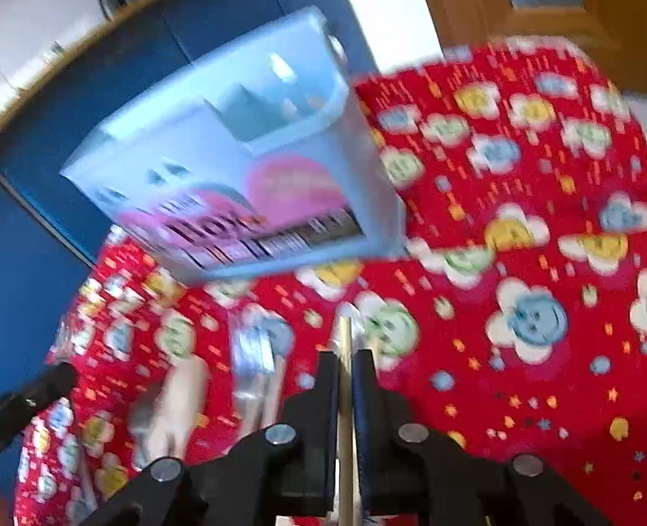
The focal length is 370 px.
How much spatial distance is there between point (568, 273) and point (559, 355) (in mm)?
41

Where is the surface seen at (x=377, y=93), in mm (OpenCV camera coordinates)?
(52, -169, 341)

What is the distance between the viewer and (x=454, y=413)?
148 millimetres

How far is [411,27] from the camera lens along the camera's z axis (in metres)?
1.162

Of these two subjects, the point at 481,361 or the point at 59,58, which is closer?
the point at 481,361

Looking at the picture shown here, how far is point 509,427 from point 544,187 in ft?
0.493

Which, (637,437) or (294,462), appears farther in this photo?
(637,437)

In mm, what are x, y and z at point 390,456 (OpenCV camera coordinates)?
(14, 41, 70)

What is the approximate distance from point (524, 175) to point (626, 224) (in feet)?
0.251

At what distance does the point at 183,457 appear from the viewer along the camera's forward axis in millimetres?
191

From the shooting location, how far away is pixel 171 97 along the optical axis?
8.45 inches

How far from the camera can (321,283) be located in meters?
0.215

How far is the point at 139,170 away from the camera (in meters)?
0.186

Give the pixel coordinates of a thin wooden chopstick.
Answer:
(345, 429)

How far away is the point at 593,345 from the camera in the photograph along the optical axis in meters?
0.132

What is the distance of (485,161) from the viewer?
0.241m

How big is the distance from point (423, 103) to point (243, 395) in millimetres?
282

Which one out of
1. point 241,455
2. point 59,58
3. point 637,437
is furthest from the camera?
point 59,58
